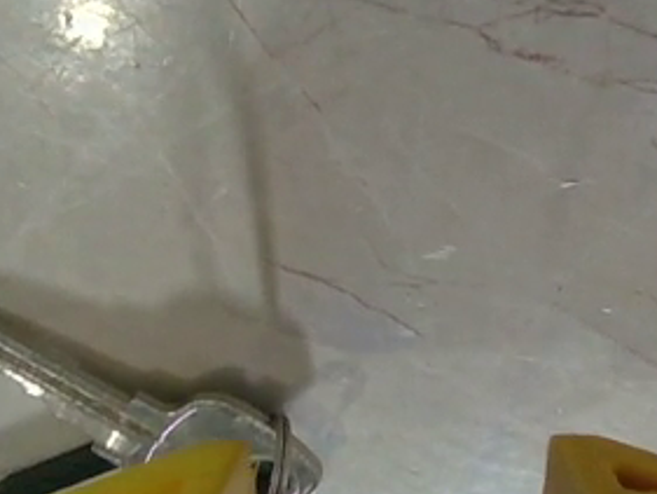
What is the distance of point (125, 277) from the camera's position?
107 millimetres

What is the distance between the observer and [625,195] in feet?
0.30

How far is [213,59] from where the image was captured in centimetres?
8.9

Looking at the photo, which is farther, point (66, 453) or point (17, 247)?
point (66, 453)

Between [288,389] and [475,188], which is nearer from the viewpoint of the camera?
[475,188]

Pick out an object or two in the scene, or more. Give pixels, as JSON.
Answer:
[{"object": "keyring", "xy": [113, 399]}]

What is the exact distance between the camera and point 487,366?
10.7 cm

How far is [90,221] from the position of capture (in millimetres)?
103

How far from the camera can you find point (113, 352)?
115 millimetres

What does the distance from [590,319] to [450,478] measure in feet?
0.10

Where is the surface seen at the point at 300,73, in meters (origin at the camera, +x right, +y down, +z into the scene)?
(-0.003, -0.017, 0.089)

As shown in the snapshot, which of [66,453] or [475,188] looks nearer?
[475,188]

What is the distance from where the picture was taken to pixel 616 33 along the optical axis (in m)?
0.08

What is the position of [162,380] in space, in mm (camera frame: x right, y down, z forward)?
(-20, 16, 117)

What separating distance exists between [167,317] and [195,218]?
0.01 metres

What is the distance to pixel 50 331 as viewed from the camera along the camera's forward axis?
0.11 metres

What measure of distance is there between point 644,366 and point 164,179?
0.187 ft
